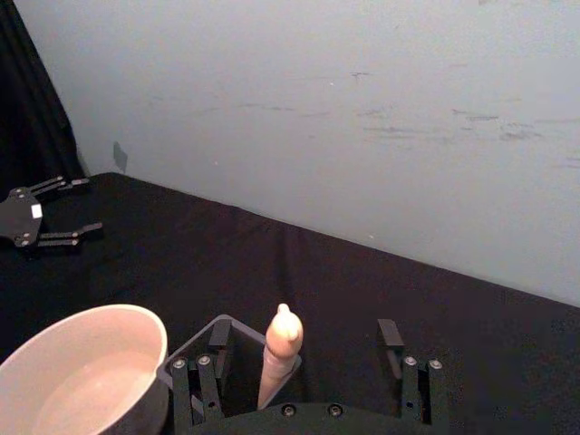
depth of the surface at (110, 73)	67.3 cm
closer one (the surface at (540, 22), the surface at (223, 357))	The surface at (223, 357)
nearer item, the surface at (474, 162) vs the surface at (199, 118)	The surface at (474, 162)
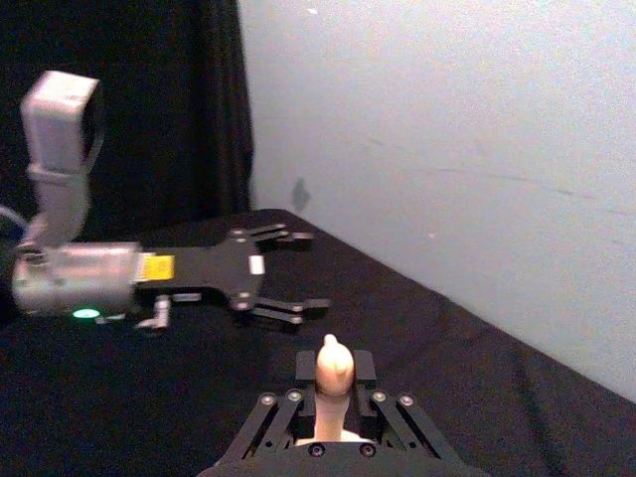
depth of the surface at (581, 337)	39.0 cm
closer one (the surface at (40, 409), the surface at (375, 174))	The surface at (40, 409)
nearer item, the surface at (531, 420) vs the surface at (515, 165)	The surface at (531, 420)
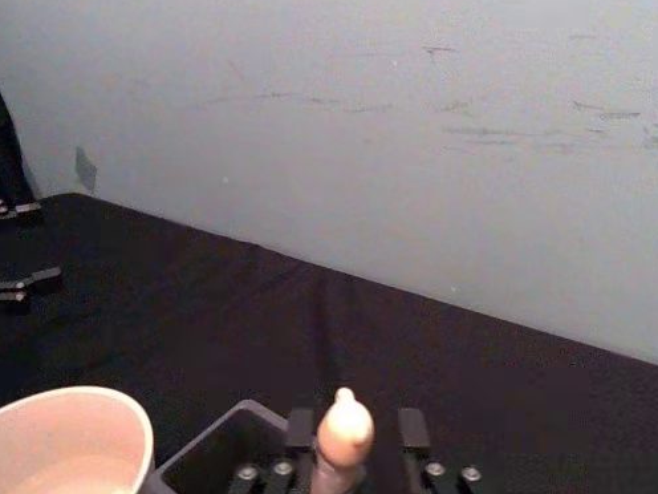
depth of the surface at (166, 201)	70.5 cm
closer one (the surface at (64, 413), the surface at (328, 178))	The surface at (64, 413)
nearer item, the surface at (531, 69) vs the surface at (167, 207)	The surface at (531, 69)
